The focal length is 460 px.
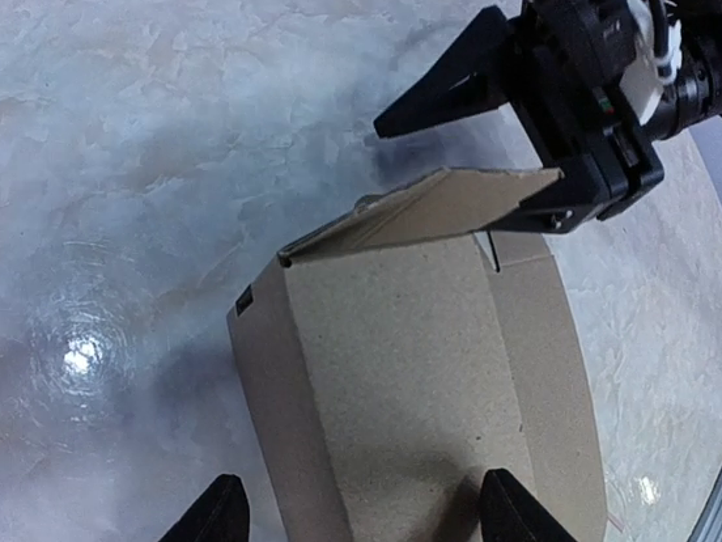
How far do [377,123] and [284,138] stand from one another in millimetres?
43

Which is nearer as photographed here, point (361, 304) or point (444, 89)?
point (361, 304)

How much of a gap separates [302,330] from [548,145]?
0.499 ft

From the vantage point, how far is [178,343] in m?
0.163

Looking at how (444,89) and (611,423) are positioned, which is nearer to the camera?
(444,89)

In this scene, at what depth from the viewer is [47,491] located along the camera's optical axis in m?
0.126

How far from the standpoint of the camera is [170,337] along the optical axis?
0.162 meters

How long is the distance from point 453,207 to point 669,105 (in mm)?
139

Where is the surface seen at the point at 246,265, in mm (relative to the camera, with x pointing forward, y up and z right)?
(182, 2, -46)

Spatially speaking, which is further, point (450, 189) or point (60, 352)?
point (60, 352)

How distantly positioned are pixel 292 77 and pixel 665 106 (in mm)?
176

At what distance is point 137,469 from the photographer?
14.5cm

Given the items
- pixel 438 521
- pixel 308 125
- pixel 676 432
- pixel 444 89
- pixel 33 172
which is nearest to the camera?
pixel 438 521

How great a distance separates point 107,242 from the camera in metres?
0.158

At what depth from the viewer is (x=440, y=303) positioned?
0.102 metres

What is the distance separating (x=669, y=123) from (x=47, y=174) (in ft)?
0.881

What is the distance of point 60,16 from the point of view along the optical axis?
0.535 feet

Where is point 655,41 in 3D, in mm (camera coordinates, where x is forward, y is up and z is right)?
(106, 67, 88)

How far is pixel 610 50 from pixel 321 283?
10.8cm

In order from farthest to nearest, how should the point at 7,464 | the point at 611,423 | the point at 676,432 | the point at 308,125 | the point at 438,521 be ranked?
the point at 676,432 → the point at 611,423 → the point at 308,125 → the point at 7,464 → the point at 438,521

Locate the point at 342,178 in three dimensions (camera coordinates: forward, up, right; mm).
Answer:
(211, 43, -9)

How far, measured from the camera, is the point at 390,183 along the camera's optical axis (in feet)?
0.733

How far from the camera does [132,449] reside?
14.5 cm
